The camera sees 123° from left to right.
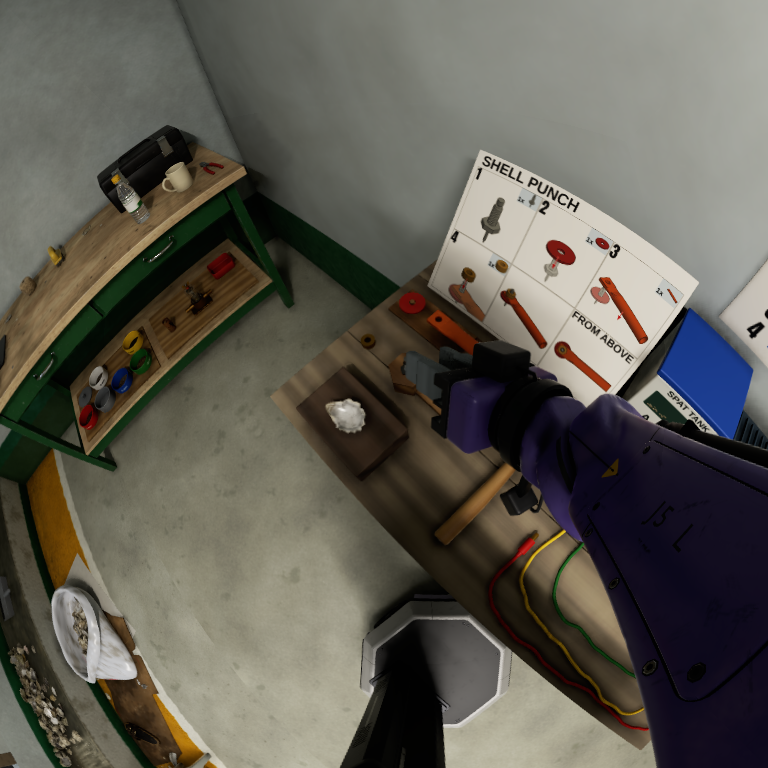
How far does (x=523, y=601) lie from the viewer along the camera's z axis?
458 mm

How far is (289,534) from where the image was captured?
134.2 centimetres

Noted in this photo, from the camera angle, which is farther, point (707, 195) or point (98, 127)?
point (98, 127)

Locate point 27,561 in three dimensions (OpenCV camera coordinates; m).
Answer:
(-2.164, 1.077, 1.197)

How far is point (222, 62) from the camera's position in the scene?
3.037ft

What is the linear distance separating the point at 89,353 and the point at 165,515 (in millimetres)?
1069

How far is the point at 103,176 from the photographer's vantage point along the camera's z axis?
967mm

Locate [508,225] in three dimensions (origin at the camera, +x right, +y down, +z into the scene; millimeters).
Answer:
(213, -272, 548)

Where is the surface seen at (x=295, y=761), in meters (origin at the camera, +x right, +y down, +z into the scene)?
(-0.376, 1.606, 0.878)

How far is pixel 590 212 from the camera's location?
442mm

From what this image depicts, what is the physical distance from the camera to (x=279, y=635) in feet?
3.803

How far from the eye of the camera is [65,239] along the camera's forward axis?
112.7 cm

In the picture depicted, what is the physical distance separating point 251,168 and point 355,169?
1.010 metres

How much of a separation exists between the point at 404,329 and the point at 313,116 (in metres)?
0.789

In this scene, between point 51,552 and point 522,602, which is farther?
point 51,552

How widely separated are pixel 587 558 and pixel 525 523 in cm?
12.8

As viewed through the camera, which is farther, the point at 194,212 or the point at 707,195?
the point at 194,212

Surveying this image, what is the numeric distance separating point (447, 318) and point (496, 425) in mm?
439

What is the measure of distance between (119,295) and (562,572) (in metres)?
1.552

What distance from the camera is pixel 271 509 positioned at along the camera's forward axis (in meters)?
1.395

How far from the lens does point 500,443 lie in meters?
0.232

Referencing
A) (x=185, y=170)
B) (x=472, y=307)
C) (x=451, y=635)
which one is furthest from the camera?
(x=185, y=170)

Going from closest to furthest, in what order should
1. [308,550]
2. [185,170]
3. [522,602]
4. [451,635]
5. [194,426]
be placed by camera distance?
[522,602] → [451,635] → [185,170] → [308,550] → [194,426]
